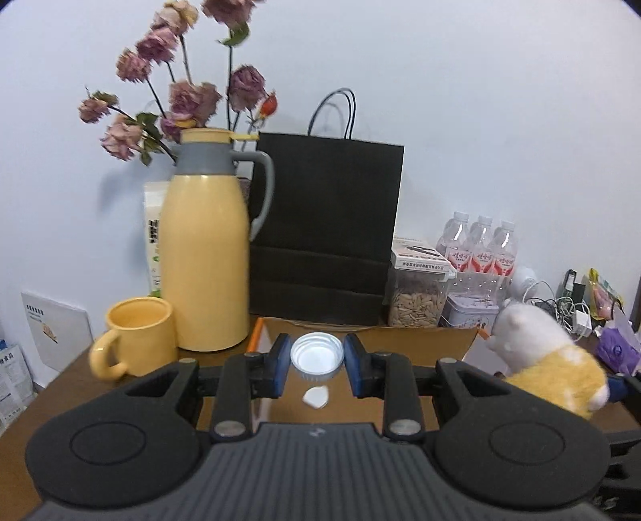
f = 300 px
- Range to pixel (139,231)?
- It's roughly 0.630 meters from the lens.
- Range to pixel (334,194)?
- It's roughly 0.489 meters from the lens.
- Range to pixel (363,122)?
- It's roughly 0.549 meters from the lens.
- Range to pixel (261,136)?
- It's roughly 0.474 meters from the lens.
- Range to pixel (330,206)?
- It's roughly 0.495 meters from the lens.
